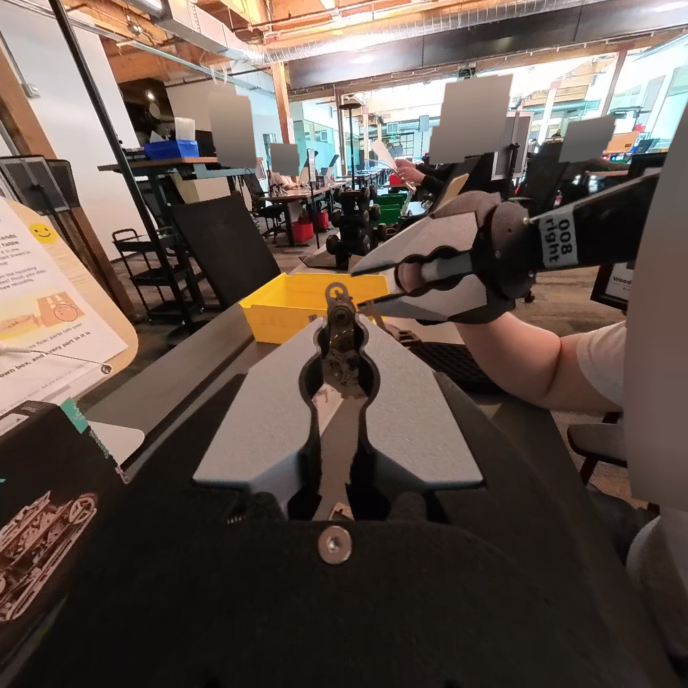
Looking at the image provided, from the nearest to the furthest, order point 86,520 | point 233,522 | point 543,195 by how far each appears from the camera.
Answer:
point 233,522 < point 86,520 < point 543,195

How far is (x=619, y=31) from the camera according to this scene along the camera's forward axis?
3960 millimetres

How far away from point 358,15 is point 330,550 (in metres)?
6.673

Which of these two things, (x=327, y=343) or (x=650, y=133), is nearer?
(x=327, y=343)

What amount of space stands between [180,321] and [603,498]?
2734 millimetres

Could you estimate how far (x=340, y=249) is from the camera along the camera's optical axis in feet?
3.976

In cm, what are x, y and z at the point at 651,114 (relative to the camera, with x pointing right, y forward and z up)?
(456.1, 428.4, 340.1)

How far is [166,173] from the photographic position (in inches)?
86.73

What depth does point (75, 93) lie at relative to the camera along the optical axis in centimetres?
386.1

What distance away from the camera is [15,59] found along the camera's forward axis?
3.315m

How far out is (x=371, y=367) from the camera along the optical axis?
0.099 m

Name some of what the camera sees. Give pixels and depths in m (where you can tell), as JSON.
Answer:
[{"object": "black product box", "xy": [44, 502], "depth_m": 0.256}, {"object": "yellow bin", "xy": [297, 301]}, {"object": "wooden board", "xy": [123, 329], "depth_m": 0.405}, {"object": "small dark wooden model assembly", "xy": [340, 346], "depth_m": 0.151}]

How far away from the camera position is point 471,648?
40 mm

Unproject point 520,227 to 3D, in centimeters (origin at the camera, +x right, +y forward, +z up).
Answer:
(13.5, 22.1, 8.9)

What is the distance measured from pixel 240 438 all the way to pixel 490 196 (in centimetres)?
23.0

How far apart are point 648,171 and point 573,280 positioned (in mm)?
2556

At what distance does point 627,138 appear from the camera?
3697 mm
